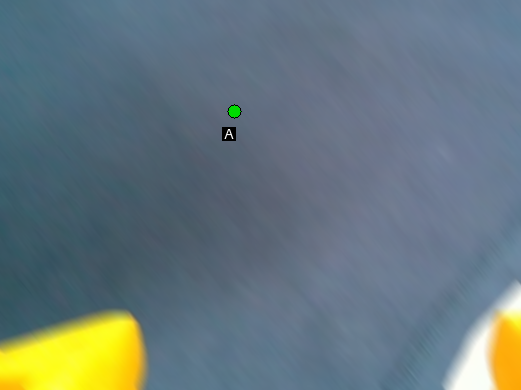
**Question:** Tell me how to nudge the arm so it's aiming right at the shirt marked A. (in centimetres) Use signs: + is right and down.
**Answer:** (-2.9, -1.2)

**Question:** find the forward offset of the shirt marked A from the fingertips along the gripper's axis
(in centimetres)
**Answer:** 9.8

